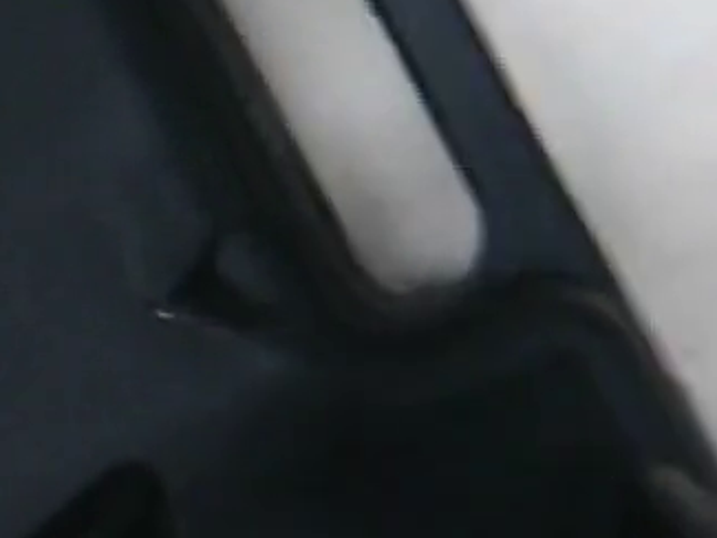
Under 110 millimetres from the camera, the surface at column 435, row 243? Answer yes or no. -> no
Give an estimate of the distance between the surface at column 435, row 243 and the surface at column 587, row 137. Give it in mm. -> approximately 34 millimetres
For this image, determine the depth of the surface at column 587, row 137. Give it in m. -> approximately 0.200 metres
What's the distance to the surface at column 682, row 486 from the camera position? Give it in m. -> approximately 0.113 metres
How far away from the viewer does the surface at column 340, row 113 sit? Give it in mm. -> approximately 203 millimetres
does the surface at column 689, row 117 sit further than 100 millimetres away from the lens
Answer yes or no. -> yes
